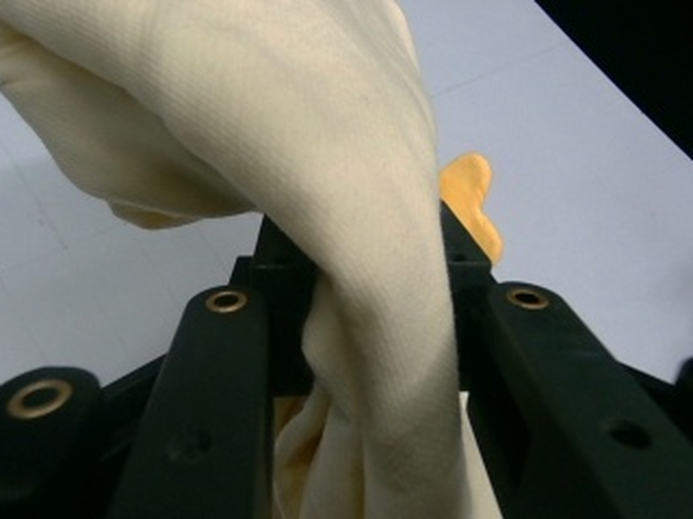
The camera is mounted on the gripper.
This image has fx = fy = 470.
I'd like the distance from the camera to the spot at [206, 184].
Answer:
~9.9 cm
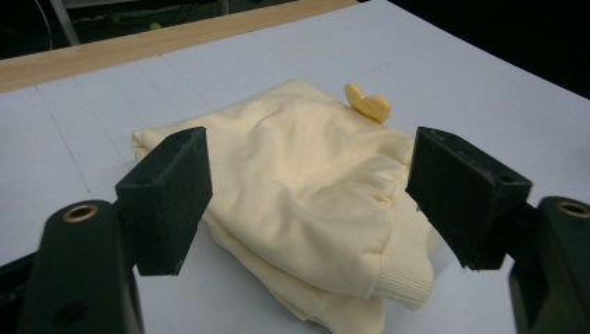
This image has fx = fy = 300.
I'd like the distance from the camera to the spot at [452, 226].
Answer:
~8.7 cm
